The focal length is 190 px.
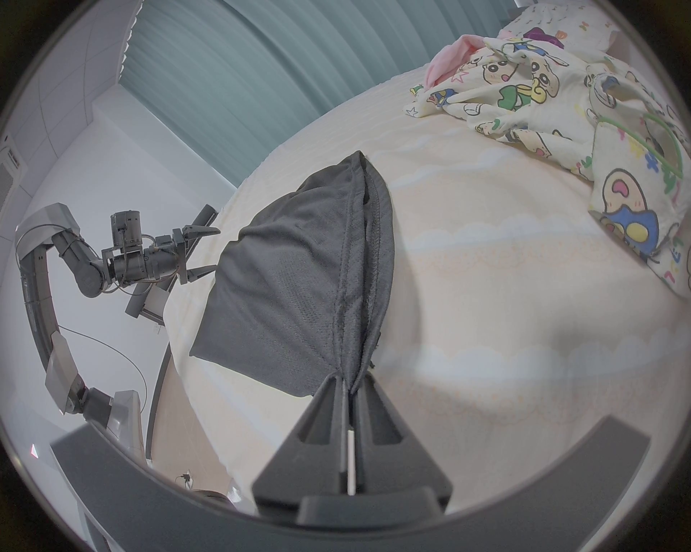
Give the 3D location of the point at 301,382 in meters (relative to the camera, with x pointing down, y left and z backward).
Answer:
(0.070, 0.029, -0.111)

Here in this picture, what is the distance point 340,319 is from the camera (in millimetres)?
111

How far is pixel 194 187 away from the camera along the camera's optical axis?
1.792m

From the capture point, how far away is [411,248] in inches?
4.88

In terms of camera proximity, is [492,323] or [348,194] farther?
[348,194]

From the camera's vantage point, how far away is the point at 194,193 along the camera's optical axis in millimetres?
1808

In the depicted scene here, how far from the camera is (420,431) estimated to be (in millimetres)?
67

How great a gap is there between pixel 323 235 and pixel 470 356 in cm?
14.0

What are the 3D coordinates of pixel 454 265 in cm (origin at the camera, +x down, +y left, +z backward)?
(-0.7, -6.5, -10.1)

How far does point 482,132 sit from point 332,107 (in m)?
1.587

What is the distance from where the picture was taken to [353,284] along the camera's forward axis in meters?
0.118

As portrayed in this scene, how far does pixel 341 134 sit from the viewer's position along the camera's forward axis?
39.1 centimetres

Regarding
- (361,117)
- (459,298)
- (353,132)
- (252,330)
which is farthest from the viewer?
(361,117)

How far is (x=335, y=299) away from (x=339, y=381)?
5.5cm

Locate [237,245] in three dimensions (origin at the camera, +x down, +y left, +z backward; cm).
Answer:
(-4.8, 16.8, -26.6)

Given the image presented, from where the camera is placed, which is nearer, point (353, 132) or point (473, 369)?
point (473, 369)

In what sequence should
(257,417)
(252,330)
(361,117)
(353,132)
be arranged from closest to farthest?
(257,417) < (252,330) < (353,132) < (361,117)

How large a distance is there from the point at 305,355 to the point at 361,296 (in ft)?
0.181

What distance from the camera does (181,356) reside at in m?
0.292

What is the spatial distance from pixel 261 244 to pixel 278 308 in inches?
4.23

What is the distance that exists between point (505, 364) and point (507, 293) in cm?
3.6

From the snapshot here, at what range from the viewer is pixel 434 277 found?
0.345ft

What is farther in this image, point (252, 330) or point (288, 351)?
point (252, 330)
